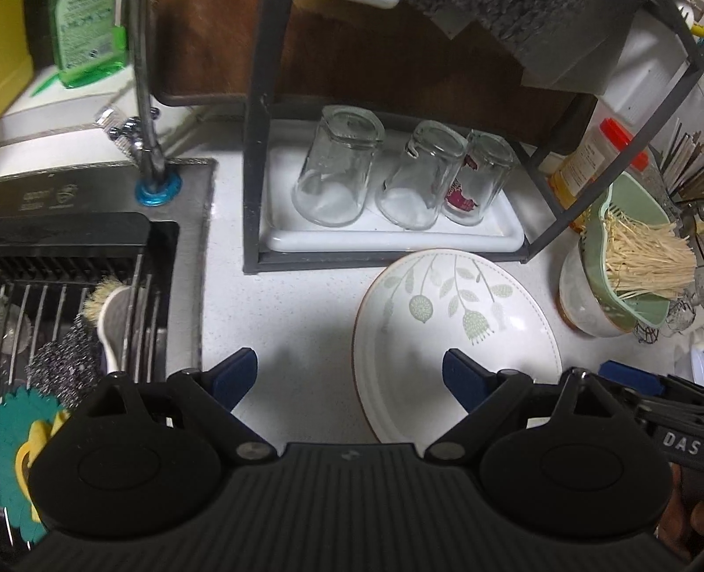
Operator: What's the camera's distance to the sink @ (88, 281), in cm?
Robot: Roughly 21.9 centimeters
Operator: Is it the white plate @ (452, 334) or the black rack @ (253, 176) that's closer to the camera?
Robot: The black rack
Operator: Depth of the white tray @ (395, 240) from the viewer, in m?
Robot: Roughly 0.254 meters
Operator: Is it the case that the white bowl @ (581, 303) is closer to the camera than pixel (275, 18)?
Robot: No
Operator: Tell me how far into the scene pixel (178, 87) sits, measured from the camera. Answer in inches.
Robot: Roughly 7.1 inches
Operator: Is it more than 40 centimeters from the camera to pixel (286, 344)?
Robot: No
